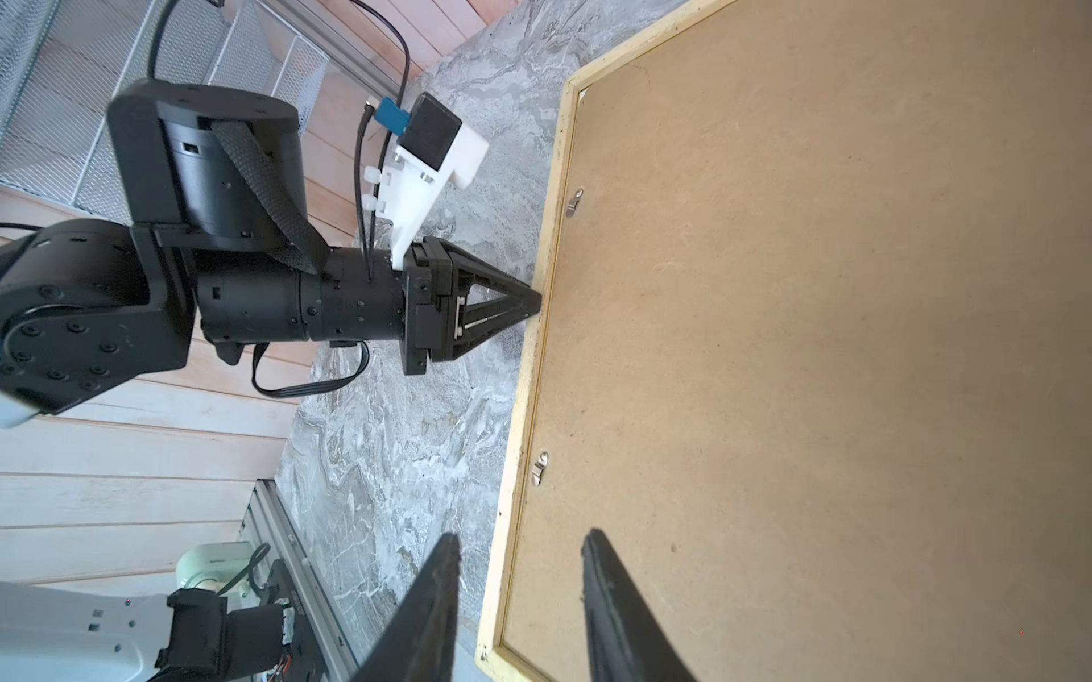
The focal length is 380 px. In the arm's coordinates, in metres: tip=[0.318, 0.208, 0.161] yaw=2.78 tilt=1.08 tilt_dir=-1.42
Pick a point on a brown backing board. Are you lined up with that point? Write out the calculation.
Brown backing board: pixel (805, 389)
Where the gripper would land if lowered straight down: (709, 530)
Offset right in the picture: about 0.056 m
Offset up in the picture: about 0.058 m
Picture right, in the arm's axes = (cos(yaw), sin(yaw)) = (cos(2.78), sin(2.78)) = (-0.935, 0.354)
Picture up, in the arm's axes = (-sin(yaw), cos(yaw)) = (-0.354, -0.935)
Move = offset right * picture right + offset up * picture up = 0.056 * (-0.935, 0.354) + 0.058 * (-0.354, -0.935) = (-0.073, -0.034) m
Goal = tip + move = (0.318, 0.208) + (-0.073, -0.034) = (0.245, 0.174) m
Distance to move = sqrt((-0.073)^2 + (-0.034)^2) = 0.081 m
Lined up (within 0.02 m)? 0.081 >= 0.02, so no
